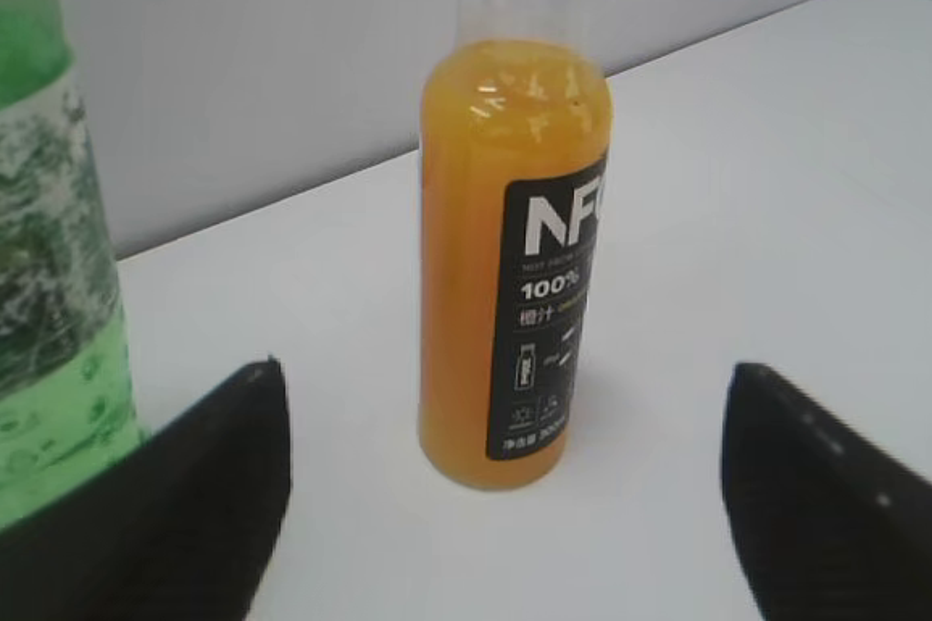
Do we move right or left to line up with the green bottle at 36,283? left
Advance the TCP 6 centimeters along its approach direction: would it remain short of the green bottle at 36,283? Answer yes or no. No.
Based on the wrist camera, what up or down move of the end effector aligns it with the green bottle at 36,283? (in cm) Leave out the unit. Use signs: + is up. 0.7
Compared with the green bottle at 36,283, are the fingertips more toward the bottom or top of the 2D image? Bottom.
